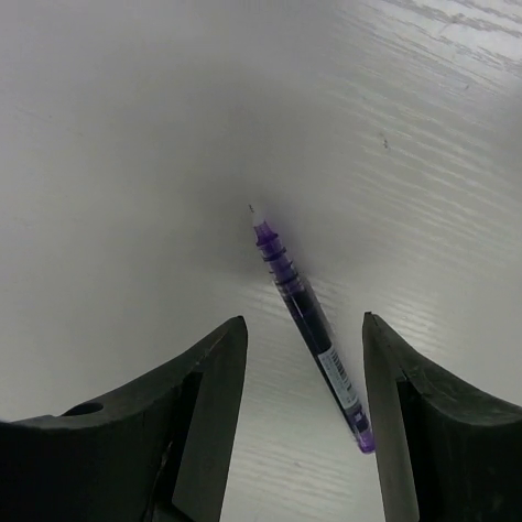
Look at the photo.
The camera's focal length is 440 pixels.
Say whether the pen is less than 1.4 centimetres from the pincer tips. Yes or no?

no

